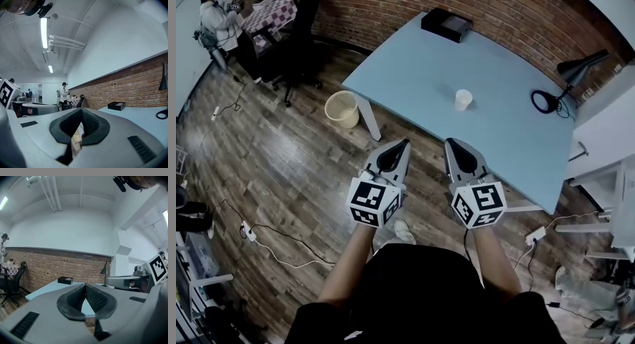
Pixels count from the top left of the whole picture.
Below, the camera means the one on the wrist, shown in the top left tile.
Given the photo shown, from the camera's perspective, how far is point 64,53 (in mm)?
2418

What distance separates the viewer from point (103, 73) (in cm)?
103.7

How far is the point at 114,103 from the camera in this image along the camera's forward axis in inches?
33.12

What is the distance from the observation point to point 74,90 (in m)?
3.207

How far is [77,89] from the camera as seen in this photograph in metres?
2.829

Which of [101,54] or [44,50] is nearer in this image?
[101,54]

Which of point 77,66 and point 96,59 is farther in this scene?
point 77,66

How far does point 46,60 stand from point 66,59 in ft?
3.916

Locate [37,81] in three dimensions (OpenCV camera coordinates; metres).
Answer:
(-4.415, -0.266, 3.617)

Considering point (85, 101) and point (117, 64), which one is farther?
point (85, 101)

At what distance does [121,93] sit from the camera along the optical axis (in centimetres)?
80.4

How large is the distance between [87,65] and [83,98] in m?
1.108

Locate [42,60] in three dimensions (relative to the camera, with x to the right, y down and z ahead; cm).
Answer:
(-293.4, -166.9, 262.8)

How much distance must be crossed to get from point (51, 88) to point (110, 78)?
487.3 centimetres

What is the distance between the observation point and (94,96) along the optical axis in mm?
1520

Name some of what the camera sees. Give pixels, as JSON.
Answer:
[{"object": "bin", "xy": [76, 136]}]

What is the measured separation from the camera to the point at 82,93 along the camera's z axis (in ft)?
7.172

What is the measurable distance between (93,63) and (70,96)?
3.832 m
